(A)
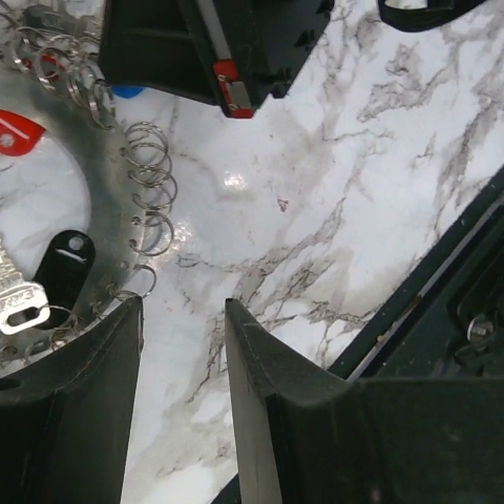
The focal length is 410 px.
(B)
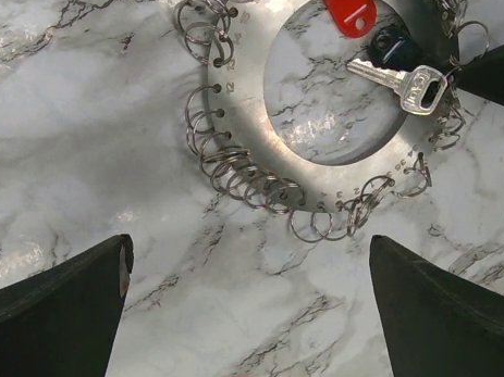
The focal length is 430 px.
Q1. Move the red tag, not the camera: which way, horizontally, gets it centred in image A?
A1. right

